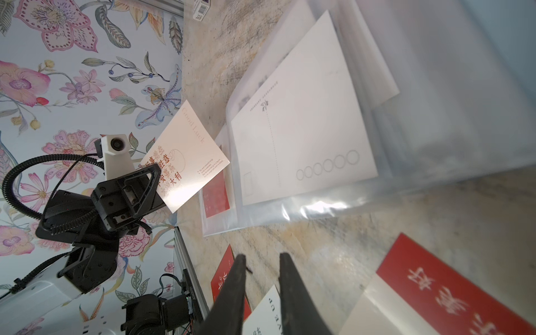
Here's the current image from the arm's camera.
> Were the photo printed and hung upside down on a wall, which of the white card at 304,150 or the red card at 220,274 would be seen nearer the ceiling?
the red card
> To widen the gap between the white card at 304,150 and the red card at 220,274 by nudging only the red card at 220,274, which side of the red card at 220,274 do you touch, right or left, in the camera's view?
right
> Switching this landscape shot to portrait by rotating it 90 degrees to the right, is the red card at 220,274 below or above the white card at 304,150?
above
